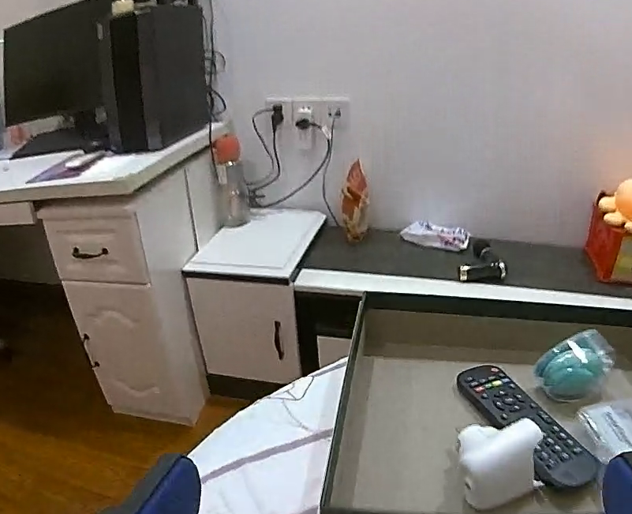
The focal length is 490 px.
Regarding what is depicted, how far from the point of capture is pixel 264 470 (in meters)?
0.33

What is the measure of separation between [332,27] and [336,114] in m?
0.26

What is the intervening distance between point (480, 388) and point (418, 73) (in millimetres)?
1084

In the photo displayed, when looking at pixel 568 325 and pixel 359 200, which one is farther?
pixel 359 200

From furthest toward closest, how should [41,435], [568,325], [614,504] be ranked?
[41,435] > [568,325] > [614,504]

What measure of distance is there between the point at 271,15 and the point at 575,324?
1213 millimetres

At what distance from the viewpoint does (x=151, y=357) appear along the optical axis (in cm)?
121.1

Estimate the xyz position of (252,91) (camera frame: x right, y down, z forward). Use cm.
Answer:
(-19.9, -49.2, 139.1)

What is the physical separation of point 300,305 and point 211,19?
2.896 feet

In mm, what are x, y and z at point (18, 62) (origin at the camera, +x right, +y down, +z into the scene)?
(-1029, -676, 1329)

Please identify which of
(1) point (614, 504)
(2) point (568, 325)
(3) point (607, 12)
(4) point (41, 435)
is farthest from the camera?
(4) point (41, 435)

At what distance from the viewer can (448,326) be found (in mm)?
436

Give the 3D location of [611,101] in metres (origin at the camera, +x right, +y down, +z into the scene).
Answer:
(0.798, -0.465, 1.131)

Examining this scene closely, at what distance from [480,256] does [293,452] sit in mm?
1009

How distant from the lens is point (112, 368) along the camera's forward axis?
1.26 m

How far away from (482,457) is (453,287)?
897 millimetres

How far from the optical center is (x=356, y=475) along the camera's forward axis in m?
0.32

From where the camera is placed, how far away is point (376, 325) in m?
0.45

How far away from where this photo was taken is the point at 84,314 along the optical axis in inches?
46.63

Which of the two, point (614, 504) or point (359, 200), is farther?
point (359, 200)

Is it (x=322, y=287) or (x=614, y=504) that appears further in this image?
(x=322, y=287)

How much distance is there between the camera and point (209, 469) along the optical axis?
1.099 ft

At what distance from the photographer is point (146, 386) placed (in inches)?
50.06
